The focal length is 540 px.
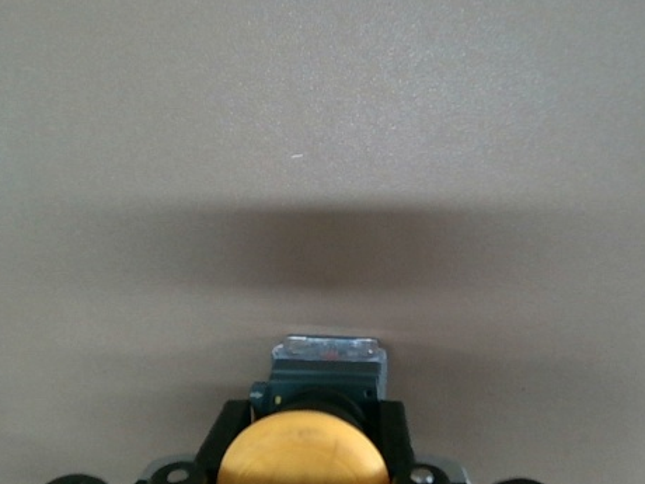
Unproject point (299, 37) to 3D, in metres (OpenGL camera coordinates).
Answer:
(-0.008, 0.068, -0.181)

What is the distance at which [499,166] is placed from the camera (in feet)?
0.589

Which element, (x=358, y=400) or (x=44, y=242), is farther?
(x=44, y=242)

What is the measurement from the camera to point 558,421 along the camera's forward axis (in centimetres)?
18.9

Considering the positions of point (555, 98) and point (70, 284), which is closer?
point (555, 98)

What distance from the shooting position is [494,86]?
0.176 metres

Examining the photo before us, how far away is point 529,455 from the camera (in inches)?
7.54

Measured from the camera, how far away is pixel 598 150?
176 mm

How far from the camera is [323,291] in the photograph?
0.191 meters

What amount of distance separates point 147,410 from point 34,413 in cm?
4.3

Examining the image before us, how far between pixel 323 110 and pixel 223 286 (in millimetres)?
71

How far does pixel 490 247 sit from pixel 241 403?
9.6cm

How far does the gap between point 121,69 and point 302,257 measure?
0.089 metres

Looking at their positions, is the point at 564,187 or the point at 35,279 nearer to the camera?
the point at 564,187

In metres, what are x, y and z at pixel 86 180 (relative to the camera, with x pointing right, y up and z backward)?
(-0.082, 0.022, -0.194)

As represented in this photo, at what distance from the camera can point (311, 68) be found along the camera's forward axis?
18.1cm

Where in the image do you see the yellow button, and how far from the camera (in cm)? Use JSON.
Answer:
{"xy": [304, 477], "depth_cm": 11.7}

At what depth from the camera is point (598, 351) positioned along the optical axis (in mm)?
184
